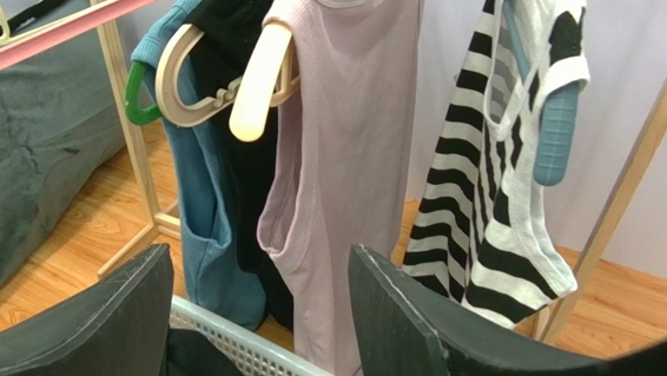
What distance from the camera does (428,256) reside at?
2.170 feet

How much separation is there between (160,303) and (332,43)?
29.8 centimetres

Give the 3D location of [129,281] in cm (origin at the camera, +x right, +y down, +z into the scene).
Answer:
(-4.4, 2.0, 10.5)

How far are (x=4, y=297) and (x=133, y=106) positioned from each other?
553 millimetres

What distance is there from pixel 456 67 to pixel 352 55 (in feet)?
1.167

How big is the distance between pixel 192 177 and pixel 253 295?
239 mm

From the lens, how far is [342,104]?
0.426 metres

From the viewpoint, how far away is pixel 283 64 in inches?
13.02

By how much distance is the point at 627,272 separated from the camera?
810 millimetres

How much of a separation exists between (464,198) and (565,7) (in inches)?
13.28

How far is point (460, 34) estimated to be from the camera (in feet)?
2.387

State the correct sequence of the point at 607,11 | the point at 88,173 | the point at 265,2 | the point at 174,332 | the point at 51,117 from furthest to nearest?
the point at 88,173, the point at 51,117, the point at 607,11, the point at 174,332, the point at 265,2

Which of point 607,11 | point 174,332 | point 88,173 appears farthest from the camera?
point 88,173

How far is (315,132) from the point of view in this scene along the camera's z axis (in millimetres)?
382

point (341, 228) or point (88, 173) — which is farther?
point (88, 173)

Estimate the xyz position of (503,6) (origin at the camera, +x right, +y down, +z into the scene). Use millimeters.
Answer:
(152, -165, 487)

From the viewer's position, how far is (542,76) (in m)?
0.297

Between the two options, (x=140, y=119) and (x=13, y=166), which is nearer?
(x=140, y=119)

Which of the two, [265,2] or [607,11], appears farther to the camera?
[607,11]

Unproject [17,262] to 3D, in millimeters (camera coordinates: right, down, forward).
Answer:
(-496, 117, 733)

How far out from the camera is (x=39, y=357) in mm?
64

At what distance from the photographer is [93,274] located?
2.471 ft

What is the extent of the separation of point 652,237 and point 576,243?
3.64 inches
